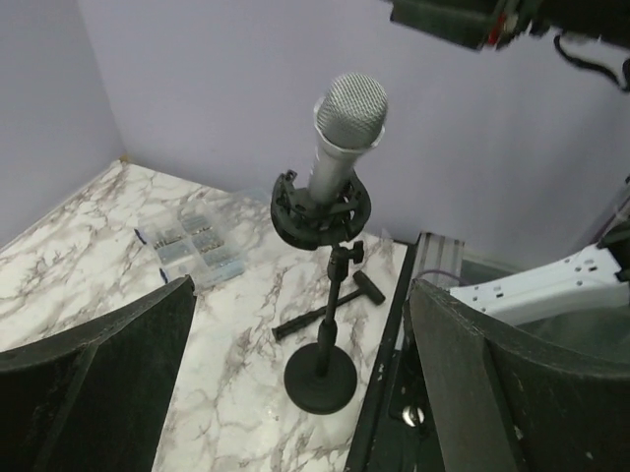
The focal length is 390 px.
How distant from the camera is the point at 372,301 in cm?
69.2

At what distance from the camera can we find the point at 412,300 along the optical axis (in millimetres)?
144

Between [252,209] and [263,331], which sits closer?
[263,331]

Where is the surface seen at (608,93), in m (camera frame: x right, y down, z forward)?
(0.418, -0.211, 0.547)

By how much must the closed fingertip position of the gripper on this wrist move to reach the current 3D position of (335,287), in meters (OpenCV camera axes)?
(0.025, 0.032, 0.271)

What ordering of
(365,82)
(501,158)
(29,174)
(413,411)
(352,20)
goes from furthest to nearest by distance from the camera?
(29,174), (501,158), (352,20), (413,411), (365,82)

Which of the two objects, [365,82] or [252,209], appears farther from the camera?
[252,209]

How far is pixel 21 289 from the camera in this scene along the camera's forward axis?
0.656 meters

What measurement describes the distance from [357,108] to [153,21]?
2.174 feet

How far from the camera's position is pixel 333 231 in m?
0.398

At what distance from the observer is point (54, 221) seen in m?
0.775

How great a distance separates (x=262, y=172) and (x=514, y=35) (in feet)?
2.144

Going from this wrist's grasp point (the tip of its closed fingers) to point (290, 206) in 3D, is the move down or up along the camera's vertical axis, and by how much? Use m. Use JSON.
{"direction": "up", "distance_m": 0.053}

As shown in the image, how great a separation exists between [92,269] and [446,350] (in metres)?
0.740

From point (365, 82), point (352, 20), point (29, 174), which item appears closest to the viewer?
point (365, 82)

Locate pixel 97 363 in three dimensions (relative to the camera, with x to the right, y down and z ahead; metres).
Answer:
(-0.048, 0.027, 0.084)

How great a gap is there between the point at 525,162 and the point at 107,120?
883mm

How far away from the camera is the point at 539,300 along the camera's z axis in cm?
44.9

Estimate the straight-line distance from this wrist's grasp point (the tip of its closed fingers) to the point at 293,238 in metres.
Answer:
0.244

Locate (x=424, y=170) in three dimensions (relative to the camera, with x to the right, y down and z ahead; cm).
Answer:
(20.2, -13.2, 72.6)

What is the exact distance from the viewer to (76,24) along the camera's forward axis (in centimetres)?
74.0

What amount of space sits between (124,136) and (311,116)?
0.504 m

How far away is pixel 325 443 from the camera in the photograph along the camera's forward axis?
520 millimetres

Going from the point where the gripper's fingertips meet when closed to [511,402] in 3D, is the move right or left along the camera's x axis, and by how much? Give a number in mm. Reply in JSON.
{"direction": "right", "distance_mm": 43}

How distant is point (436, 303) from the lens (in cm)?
11.7

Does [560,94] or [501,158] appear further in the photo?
[501,158]

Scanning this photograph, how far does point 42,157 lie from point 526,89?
88.1 cm
